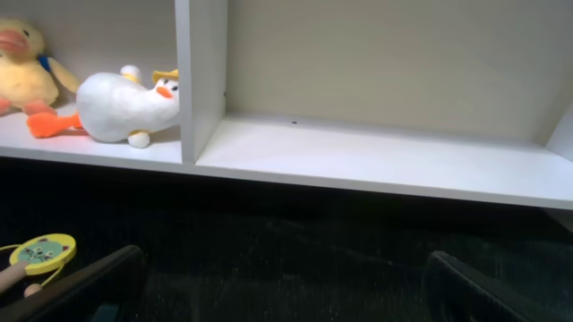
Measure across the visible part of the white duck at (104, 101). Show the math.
Real size ≈ 7.1 cm
Edge pixels: (100, 140), (107, 73)
Apparent size = √((107 - 100)² + (140 - 73)²) = 67 px
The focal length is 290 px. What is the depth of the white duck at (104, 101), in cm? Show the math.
Depth = focal length × real size / apparent size = 290 × 7.1 / 67 = 30.7 cm
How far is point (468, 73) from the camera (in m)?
0.438
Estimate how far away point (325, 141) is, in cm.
39.3
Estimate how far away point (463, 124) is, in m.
0.474
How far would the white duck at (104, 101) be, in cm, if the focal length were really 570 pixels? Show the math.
Depth = focal length × real size / apparent size = 570 × 7.1 / 67 = 60.4 cm
